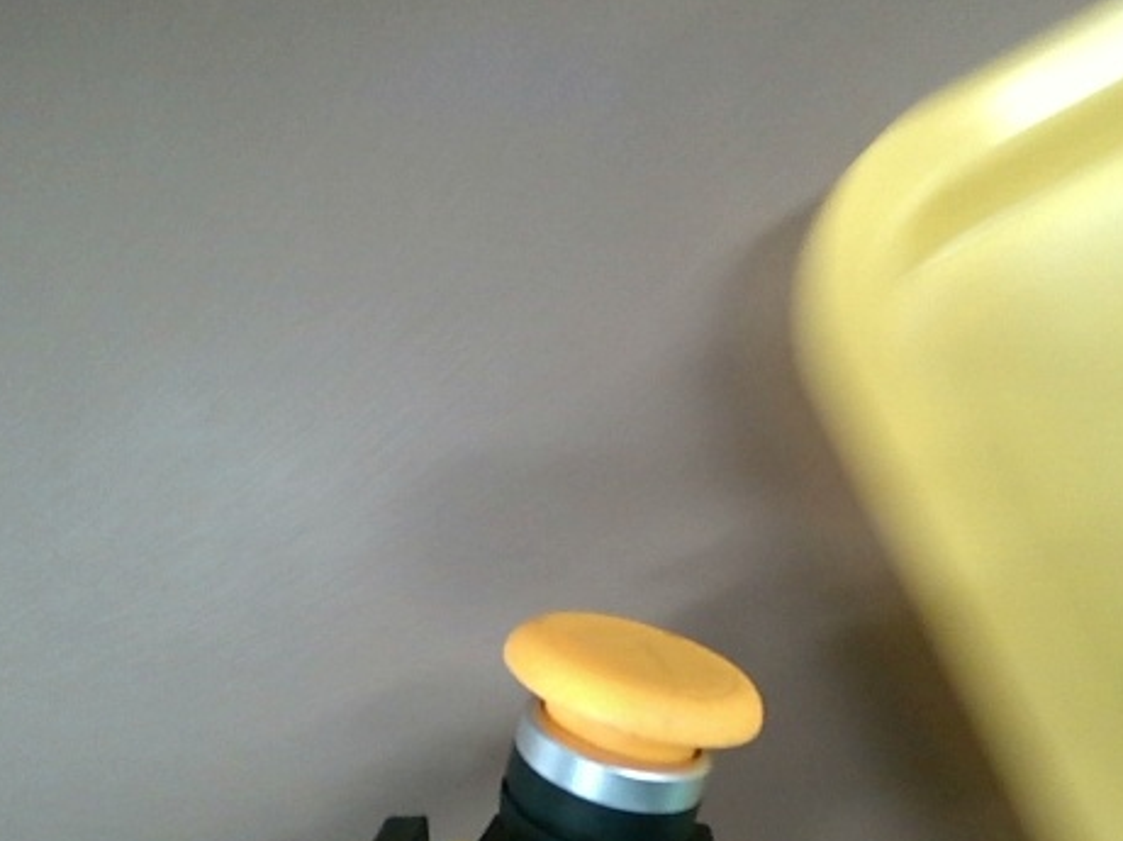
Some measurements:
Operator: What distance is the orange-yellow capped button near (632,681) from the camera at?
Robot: 13.7 centimetres
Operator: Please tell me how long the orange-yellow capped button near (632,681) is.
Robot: 4.0 centimetres
